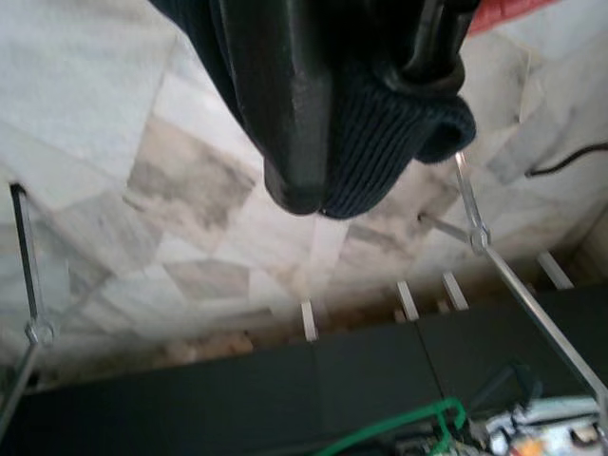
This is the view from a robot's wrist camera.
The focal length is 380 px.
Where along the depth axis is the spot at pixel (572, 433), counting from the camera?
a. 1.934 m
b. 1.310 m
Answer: b
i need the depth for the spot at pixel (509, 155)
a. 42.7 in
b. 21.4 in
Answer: a
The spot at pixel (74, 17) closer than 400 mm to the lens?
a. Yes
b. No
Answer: b
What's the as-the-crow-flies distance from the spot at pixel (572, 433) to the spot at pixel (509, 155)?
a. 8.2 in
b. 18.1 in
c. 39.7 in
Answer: c
